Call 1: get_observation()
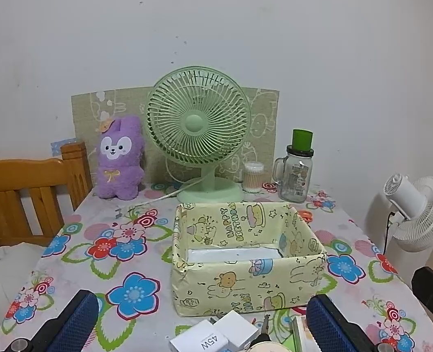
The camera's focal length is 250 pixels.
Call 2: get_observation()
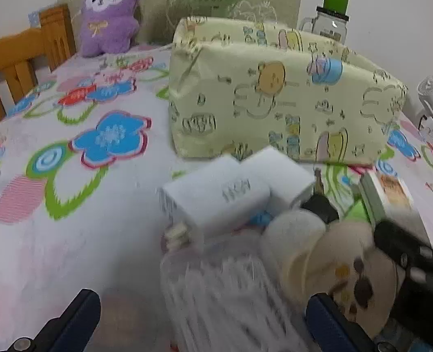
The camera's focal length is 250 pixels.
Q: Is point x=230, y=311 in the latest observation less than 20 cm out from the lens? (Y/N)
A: Y
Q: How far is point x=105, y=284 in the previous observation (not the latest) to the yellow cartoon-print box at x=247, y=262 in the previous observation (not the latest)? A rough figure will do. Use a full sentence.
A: The Euclidean distance from point x=105, y=284 in the previous observation (not the latest) to the yellow cartoon-print box at x=247, y=262 in the previous observation (not the latest) measures 24 cm.
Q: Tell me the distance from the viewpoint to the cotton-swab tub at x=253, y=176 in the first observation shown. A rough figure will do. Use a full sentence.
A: Seen from the camera, the cotton-swab tub at x=253, y=176 in the first observation shown lies at a depth of 68 cm.
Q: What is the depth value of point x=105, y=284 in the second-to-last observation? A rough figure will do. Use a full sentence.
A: Point x=105, y=284 in the second-to-last observation appears at a camera distance of 35 cm.
